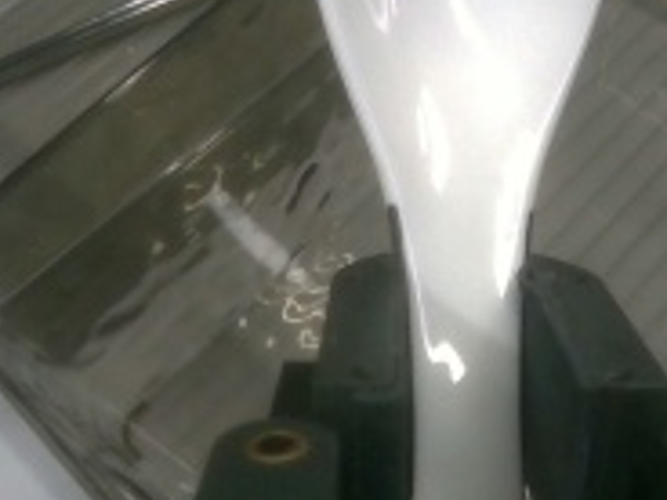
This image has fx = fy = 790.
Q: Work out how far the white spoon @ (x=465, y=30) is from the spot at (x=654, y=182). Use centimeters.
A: My estimate is 18.9 cm.
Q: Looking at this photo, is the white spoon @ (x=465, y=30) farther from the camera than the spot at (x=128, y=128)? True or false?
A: False.
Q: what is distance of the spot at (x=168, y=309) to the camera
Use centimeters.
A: I'd estimate 22.6 cm.
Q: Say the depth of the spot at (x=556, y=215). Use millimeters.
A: I'd say 256 mm.
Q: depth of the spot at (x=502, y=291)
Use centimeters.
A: The spot at (x=502, y=291) sits about 9.2 cm away.
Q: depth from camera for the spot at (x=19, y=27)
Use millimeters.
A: I'd estimate 335 mm.
